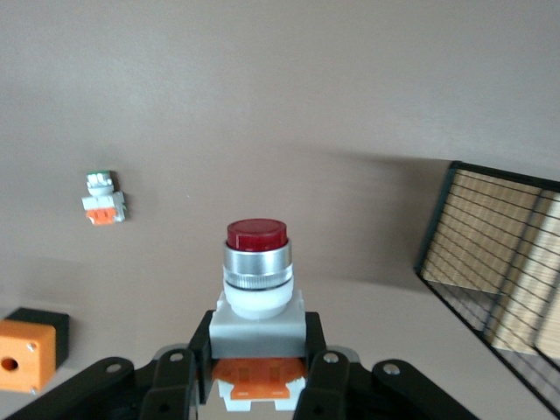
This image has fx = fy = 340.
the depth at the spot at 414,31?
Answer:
It's 38.6 cm away.
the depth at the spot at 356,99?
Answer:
It's 40.4 cm away.
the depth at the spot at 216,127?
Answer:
It's 40.9 cm away.
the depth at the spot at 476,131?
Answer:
It's 41.5 cm away.
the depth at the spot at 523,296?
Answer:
It's 28.6 cm away.
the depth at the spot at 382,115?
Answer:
It's 40.9 cm away.
